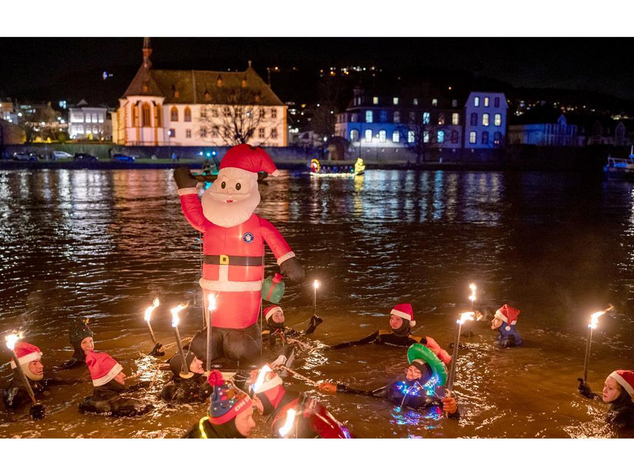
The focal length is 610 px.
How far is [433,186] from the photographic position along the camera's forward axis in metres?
41.5

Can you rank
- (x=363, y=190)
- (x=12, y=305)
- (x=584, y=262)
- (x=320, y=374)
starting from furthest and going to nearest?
(x=363, y=190) → (x=584, y=262) → (x=12, y=305) → (x=320, y=374)

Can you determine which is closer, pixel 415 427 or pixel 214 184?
pixel 415 427

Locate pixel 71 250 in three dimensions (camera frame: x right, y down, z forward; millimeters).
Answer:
(-6512, 324, 16117)

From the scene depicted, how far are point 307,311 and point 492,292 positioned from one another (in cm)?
398

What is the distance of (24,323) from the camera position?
9.68 meters

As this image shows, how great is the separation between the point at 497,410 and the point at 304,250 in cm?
1025

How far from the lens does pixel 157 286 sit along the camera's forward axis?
1209 cm

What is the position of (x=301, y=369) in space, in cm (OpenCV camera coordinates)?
(-20, 168, 776)

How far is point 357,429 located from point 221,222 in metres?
2.99

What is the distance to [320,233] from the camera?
19500 mm

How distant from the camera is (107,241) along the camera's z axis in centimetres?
1743

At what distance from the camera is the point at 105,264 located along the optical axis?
14123mm

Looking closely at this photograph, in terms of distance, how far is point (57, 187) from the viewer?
123ft

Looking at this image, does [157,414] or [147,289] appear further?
[147,289]

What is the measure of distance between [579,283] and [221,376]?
10.1m

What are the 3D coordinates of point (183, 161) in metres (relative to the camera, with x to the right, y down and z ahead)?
(-16.00, -9.21, 72.94)

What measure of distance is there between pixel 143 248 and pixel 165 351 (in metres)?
8.46

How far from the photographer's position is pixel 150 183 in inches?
1683

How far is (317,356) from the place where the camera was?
325 inches

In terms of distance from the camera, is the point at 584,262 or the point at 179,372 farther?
the point at 584,262

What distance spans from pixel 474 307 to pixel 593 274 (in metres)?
4.96

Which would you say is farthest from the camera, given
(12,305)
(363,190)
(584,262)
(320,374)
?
(363,190)
